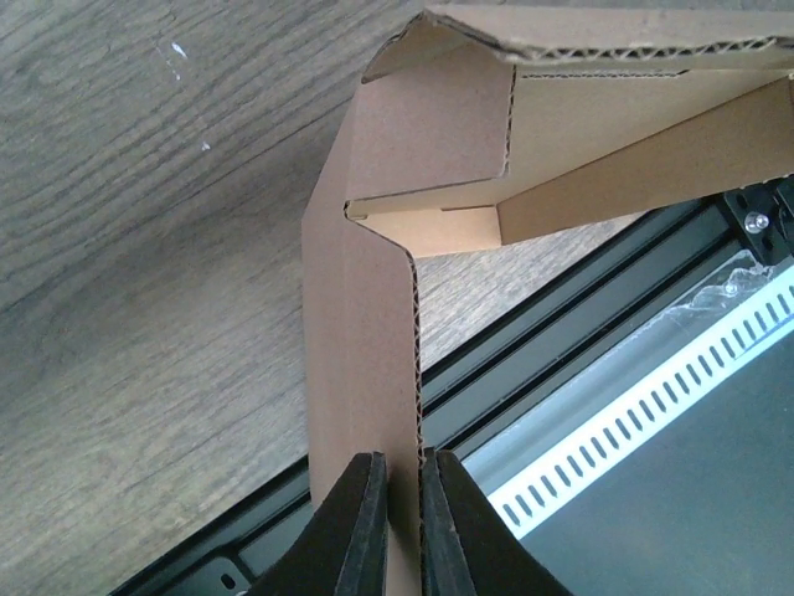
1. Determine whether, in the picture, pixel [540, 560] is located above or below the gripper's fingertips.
below
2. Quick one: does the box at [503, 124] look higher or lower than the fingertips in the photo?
higher
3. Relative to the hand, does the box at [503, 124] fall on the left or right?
right
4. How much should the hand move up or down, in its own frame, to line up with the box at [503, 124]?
up: 6.4 cm
